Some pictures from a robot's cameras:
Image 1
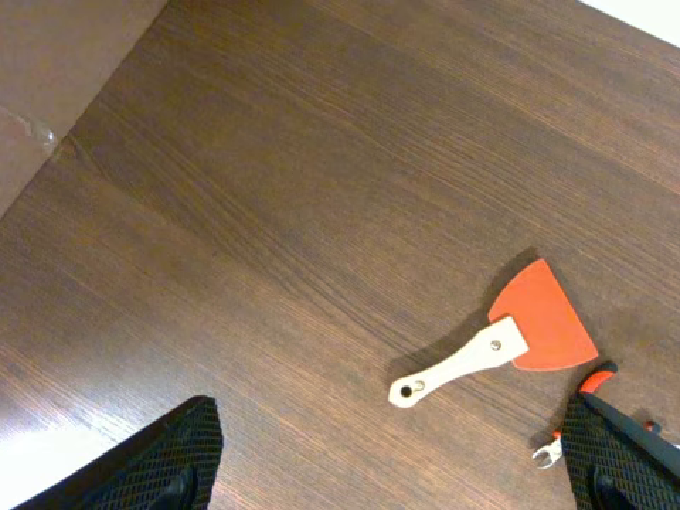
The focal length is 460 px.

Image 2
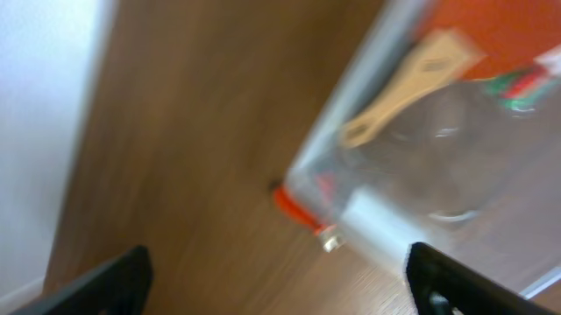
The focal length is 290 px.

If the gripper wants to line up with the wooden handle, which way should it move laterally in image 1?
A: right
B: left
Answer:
A
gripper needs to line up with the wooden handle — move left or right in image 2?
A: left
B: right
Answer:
B
